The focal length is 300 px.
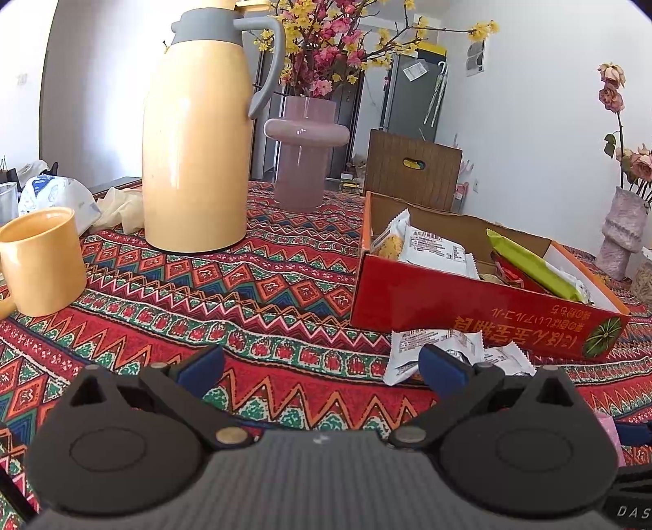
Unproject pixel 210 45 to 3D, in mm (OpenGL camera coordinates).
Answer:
(-118, 240, -241)

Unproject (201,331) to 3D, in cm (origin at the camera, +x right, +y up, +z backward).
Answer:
(-9.4, -4.6, -22.1)

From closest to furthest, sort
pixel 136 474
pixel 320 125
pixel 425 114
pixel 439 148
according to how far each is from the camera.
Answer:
pixel 136 474 < pixel 320 125 < pixel 439 148 < pixel 425 114

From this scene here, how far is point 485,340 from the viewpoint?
0.242m

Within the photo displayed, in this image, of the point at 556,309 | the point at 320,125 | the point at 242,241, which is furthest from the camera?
the point at 320,125

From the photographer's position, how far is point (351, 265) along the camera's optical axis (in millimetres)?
363

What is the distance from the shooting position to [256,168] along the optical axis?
11.716 ft

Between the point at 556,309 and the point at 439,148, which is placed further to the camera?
the point at 439,148

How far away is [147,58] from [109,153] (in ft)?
3.550

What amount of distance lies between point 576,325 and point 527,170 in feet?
4.539

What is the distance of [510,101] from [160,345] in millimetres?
1961

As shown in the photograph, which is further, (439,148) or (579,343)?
(439,148)

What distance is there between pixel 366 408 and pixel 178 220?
0.889ft

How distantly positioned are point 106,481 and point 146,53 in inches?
133.86

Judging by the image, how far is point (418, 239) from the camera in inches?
10.04

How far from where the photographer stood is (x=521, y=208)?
1258 millimetres

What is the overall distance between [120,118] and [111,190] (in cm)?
299.5

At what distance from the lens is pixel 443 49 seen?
2379 millimetres

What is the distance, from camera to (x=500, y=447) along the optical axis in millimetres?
48

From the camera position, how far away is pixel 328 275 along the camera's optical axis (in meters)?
0.333

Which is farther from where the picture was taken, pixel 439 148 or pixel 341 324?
pixel 439 148

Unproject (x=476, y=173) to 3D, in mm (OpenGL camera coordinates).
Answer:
(1044, 668, -1800)

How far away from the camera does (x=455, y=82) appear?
2177mm
